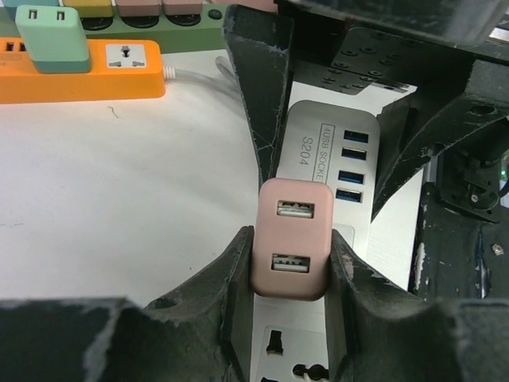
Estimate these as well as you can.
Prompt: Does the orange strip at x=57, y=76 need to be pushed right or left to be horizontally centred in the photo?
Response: right

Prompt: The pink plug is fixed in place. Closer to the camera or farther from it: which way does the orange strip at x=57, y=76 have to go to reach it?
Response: closer

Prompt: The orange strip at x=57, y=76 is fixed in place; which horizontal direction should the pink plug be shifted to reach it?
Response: left

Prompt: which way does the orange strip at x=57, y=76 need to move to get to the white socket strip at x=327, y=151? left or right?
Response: right

